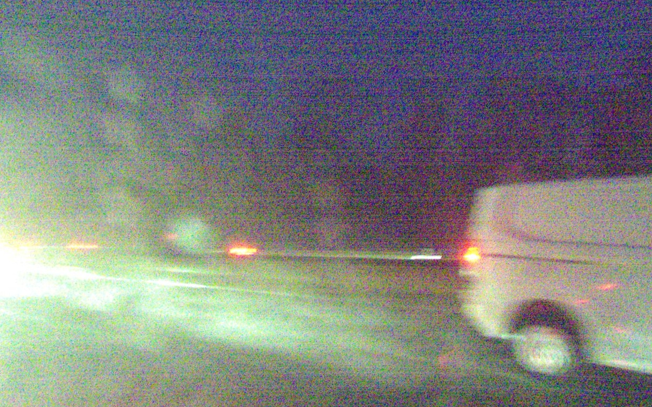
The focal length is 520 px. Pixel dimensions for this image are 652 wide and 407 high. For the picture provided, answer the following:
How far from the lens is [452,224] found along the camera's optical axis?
18.3 ft

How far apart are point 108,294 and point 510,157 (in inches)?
423

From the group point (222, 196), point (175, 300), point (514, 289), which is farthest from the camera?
point (175, 300)

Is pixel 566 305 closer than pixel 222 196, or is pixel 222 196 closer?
pixel 222 196

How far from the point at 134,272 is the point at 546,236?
14985mm

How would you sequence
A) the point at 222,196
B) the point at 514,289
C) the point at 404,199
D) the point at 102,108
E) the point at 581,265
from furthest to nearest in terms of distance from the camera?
1. the point at 404,199
2. the point at 514,289
3. the point at 581,265
4. the point at 222,196
5. the point at 102,108

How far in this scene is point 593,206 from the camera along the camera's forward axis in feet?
15.2

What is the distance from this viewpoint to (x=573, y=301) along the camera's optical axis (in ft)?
15.0

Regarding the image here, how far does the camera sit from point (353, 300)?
10.6m

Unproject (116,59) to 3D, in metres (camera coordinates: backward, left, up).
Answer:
(-1.21, 0.47, 0.31)

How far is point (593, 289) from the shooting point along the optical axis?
4454 millimetres

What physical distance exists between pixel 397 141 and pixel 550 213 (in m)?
2.02

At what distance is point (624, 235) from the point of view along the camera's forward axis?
4.39 metres

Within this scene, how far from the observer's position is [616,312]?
4.28 metres

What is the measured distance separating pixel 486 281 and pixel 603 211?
50.4 inches

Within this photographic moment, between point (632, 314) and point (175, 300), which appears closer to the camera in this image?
point (632, 314)

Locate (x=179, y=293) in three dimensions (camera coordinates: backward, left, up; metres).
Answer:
(-13.55, 3.76, -2.25)

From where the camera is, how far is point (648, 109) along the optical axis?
4552 centimetres

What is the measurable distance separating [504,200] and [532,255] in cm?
66

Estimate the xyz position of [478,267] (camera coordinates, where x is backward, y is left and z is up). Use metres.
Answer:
(-5.23, -1.58, -0.64)

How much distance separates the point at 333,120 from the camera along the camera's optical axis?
203 cm

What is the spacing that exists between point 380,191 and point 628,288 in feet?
9.78

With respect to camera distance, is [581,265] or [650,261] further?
[581,265]
